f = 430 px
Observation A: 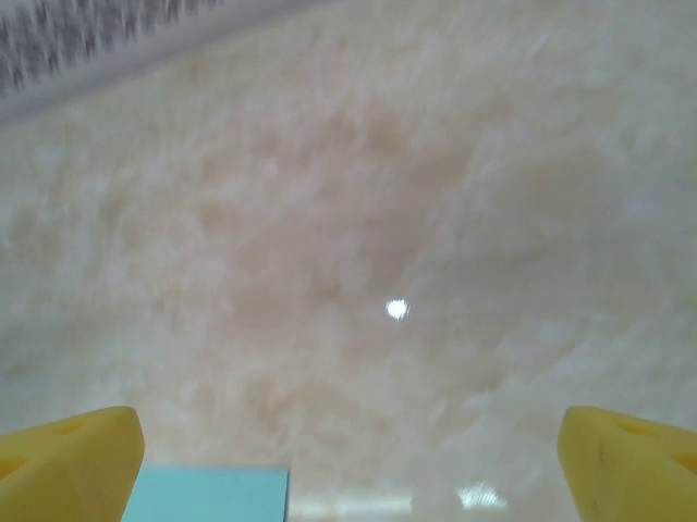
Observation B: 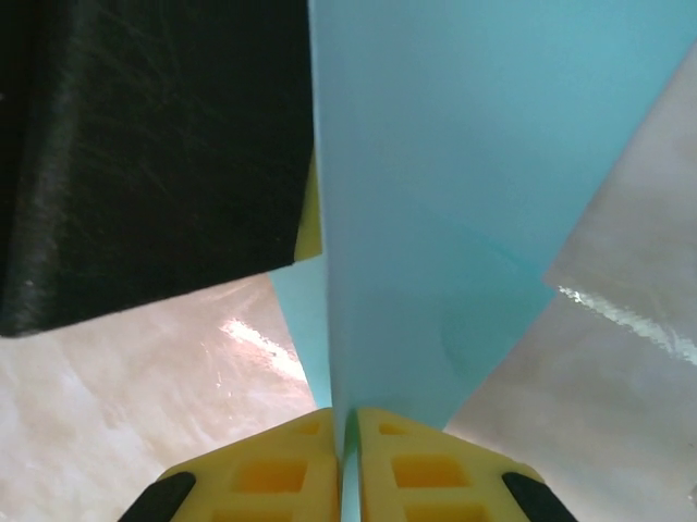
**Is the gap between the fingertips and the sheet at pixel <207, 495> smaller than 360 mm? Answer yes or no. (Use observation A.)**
Yes

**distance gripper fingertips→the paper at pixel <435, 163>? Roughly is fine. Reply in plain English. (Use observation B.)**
Straight-line range from the fingertips to the paper at pixel <435, 163>: 64 mm.

